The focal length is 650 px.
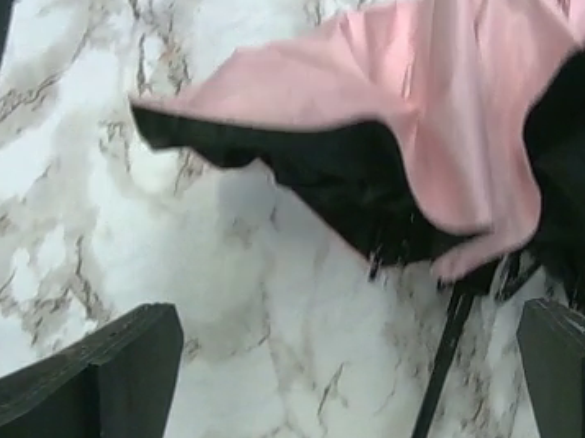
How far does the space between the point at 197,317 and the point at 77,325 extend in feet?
0.19

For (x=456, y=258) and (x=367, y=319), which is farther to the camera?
(x=367, y=319)

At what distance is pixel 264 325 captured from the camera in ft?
1.02

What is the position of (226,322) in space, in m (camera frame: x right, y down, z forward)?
(-0.031, 0.050, 0.313)

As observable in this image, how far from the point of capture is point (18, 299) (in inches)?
13.14

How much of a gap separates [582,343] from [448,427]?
194mm

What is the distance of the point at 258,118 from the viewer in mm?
234

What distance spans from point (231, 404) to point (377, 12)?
20.9cm

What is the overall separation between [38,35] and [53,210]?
0.10 meters

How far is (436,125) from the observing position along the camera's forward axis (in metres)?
0.23

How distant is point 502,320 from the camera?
11.48 inches

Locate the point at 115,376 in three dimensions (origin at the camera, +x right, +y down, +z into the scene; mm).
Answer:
(-31, 28, 117)

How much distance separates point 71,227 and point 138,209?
35 millimetres

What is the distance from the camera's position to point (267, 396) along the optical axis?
30.2cm

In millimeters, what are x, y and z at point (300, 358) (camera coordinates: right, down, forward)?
(4, 66, 303)

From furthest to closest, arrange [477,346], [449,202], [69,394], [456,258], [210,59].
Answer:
[210,59], [477,346], [456,258], [449,202], [69,394]

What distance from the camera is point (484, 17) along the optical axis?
24.3 cm

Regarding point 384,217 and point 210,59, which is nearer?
point 384,217

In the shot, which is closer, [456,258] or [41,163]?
[456,258]

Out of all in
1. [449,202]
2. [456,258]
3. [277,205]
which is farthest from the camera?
[277,205]

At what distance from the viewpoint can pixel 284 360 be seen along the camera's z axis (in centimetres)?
30.4

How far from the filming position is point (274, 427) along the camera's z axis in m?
0.30

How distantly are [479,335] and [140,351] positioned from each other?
0.20 meters
